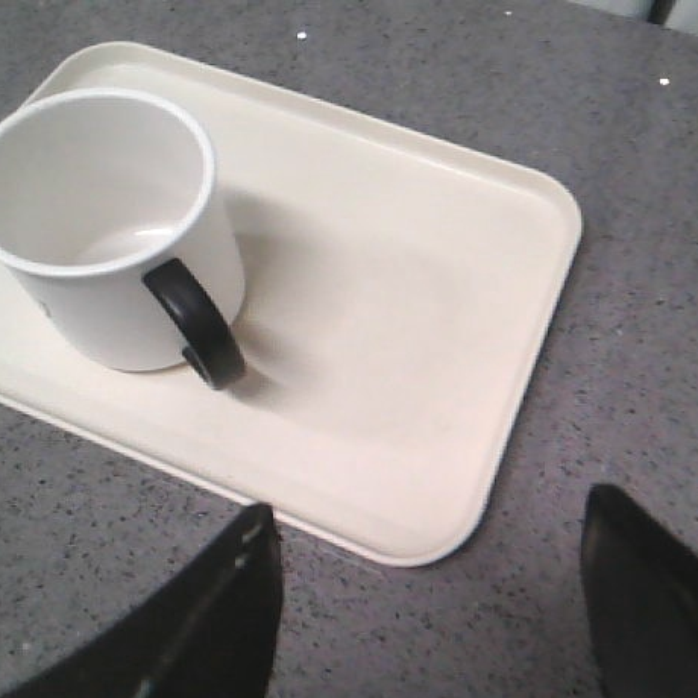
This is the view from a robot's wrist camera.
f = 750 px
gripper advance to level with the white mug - 233 mm
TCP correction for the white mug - left by 151 mm, up by 18 mm
